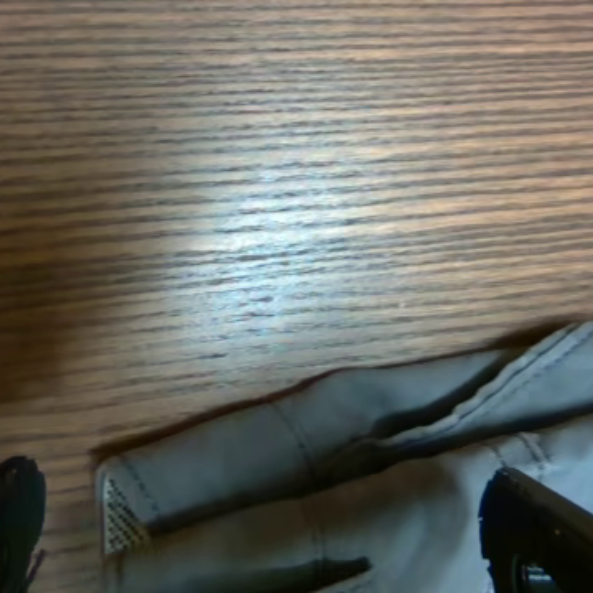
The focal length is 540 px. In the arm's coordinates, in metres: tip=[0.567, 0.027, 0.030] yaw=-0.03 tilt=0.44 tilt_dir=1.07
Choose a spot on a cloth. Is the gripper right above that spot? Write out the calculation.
Cloth: pixel (310, 494)
Going straight down, the gripper lands at: (234, 432)
Gap right in the picture ≈ 0.017 m
Gap up in the picture ≈ -0.014 m
Picture right, in the arm's axes = (cos(yaw), sin(yaw)) = (cos(-0.03), sin(-0.03)) = (1.000, -0.030)
Picture up, in the arm's axes = (-sin(yaw), cos(yaw)) = (0.030, 1.000)
Move = gap right · picture right + gap up · picture up = 0.017 · (1.000, -0.030) + (-0.014) · (0.030, 1.000) = (0.017, -0.015) m
Goal = tip + move = (0.567, 0.027) + (0.017, -0.015) = (0.584, 0.012) m
Distance to move = √(0.017² + (-0.015)²) = 0.023 m
Lined up (within 0.02 m)? 0.023 ≥ 0.02, so no
